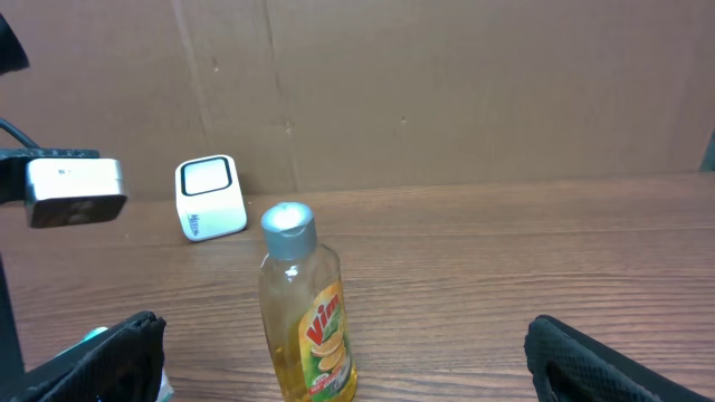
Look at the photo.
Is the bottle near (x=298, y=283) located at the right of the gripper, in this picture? No.
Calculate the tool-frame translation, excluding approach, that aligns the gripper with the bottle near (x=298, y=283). Go 1.3 inches left and 2.5 inches down.
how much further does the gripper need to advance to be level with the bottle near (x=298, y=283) Around 4.1 inches forward.
